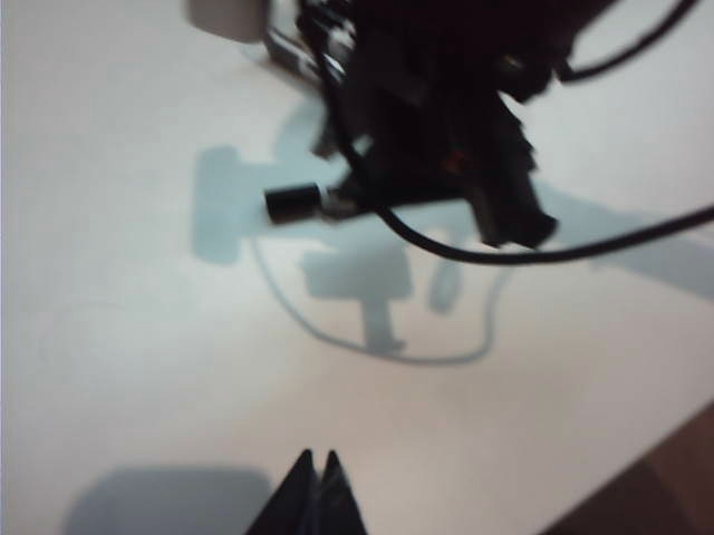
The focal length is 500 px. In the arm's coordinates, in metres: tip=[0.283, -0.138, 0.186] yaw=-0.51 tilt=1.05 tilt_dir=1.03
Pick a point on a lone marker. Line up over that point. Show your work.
Lone marker: pixel (296, 204)
Where the gripper would land: (322, 531)
Offset right in the image ~ -0.027 m
Offset up in the image ~ 0.166 m
Image right, in the arm's axes = (cos(yaw), sin(yaw)) = (cos(-0.51), sin(-0.51)) = (0.873, -0.488)
Image up, in the arm's axes = (-sin(yaw), cos(yaw)) = (0.488, 0.873)
Move = offset right * image right + offset up * image up = -0.027 * (0.873, -0.488) + 0.166 * (0.488, 0.873) = (0.057, 0.158) m
Target = tip + move = (0.283, -0.138) + (0.057, 0.158) = (0.340, 0.020) m
Distance to move = sqrt(0.057**2 + 0.158**2) = 0.168 m
Lined up before moving (within 0.02 m)? 0.168 >= 0.02, so no
